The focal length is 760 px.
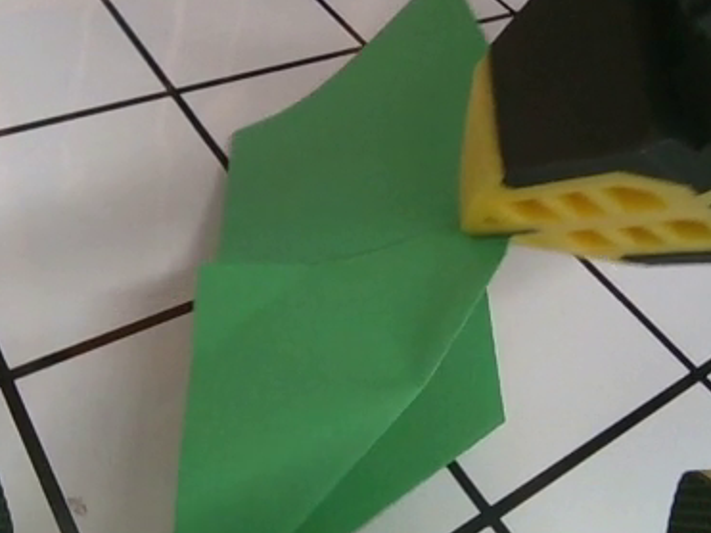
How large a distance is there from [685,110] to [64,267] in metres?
0.187

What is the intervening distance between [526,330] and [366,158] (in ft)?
0.279

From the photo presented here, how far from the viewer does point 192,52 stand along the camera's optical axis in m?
0.325

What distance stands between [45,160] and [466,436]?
0.567 feet

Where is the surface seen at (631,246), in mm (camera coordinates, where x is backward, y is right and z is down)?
(-165, 59, -4)

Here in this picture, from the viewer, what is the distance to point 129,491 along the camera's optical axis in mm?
198

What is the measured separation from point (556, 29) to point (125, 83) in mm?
204

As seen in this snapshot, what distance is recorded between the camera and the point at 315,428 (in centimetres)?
15.7

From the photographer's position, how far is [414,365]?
0.536ft

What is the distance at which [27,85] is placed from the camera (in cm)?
28.9

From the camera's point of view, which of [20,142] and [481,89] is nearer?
[481,89]

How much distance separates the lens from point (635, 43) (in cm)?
13.2

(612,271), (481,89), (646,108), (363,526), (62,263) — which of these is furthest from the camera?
(612,271)

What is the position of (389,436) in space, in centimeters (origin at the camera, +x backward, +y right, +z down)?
(-22.4, 1.0, 4.9)

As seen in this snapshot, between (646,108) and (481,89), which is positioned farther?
(481,89)

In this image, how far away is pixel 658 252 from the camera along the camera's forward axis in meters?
0.164

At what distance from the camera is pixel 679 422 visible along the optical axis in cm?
25.0

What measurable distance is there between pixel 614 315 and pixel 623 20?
0.516ft

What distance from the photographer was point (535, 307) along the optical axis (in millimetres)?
269

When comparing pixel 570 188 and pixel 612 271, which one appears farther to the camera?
pixel 612 271

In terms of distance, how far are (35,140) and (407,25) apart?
14.1cm

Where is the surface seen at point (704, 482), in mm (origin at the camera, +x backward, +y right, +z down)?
(-89, 40, 25)

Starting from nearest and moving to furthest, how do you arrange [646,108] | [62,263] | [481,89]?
[646,108]
[481,89]
[62,263]
